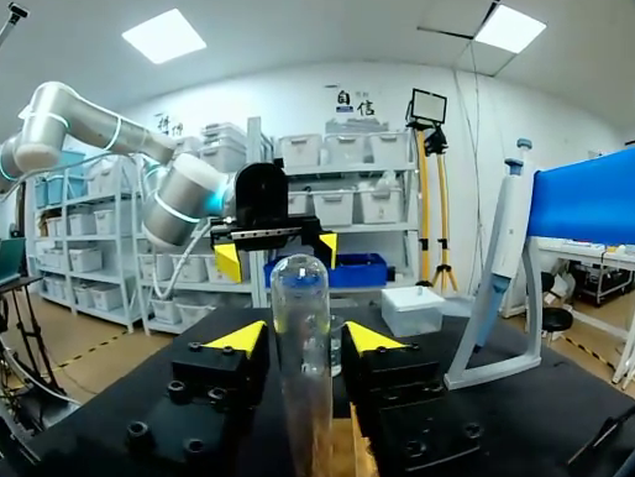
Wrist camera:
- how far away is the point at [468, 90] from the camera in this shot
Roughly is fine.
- 2.14 m, roughly.
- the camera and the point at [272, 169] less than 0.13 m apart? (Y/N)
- N
